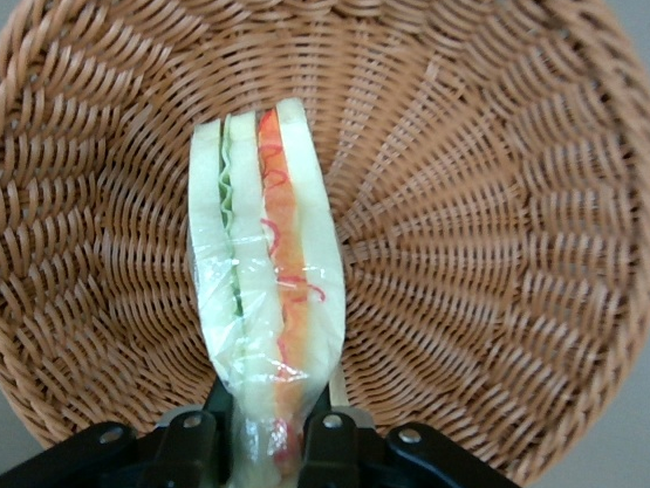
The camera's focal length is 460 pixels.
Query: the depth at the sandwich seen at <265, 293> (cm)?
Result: Approx. 14 cm
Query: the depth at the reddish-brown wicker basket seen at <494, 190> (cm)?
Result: Approx. 22 cm
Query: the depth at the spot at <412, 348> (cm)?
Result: Approx. 24 cm
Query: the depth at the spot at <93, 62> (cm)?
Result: Approx. 18 cm
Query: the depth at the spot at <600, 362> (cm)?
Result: Approx. 21 cm
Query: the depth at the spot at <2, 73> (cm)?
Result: Approx. 16 cm
